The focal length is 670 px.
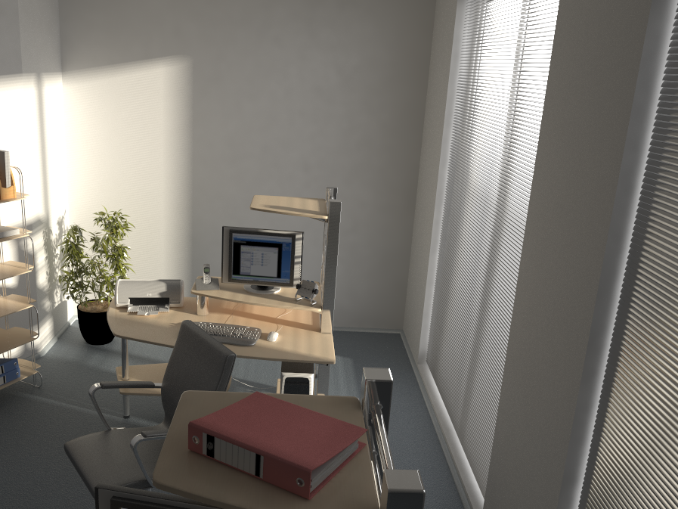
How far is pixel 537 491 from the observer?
9.10ft

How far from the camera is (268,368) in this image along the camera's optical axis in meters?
5.29

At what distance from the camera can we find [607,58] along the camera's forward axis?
2.36m

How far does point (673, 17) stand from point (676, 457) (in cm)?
133

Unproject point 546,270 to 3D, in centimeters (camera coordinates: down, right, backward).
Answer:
(7, 86, -281)

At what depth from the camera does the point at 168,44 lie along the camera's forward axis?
5.43 metres

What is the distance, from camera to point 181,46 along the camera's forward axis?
17.9 feet

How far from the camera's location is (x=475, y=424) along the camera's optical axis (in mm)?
3938

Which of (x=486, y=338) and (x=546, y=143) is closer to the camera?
(x=546, y=143)

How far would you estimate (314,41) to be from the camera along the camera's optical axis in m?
5.49

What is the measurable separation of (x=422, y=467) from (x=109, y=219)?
315 centimetres

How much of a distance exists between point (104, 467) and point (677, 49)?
2756 mm

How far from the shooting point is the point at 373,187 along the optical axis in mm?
5843

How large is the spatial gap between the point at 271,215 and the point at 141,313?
1901 millimetres

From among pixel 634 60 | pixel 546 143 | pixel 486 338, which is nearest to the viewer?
pixel 634 60

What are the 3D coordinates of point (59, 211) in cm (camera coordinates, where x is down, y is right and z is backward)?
(-36, -232, -553)

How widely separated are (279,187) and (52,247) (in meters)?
1.92

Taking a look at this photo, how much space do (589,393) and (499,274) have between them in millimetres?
1256

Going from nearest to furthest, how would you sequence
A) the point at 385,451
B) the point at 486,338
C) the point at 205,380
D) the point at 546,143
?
the point at 385,451 < the point at 546,143 < the point at 205,380 < the point at 486,338

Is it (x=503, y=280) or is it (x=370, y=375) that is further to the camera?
(x=503, y=280)

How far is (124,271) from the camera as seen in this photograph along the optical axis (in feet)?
18.4

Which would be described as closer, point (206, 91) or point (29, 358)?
point (29, 358)

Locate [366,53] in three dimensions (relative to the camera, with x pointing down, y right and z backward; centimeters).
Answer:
(-165, 23, -554)
